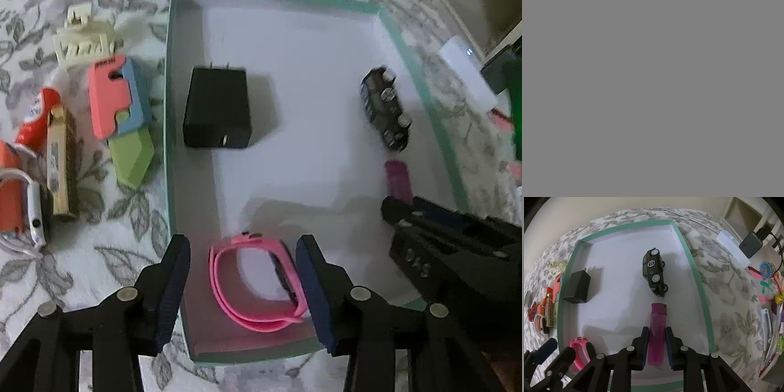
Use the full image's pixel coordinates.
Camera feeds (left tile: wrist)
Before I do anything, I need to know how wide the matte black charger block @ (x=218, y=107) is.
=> It measures about 4.0 cm.
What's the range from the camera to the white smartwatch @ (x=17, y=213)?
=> About 14.4 cm.
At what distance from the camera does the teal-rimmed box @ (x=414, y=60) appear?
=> Approximately 22.3 cm.
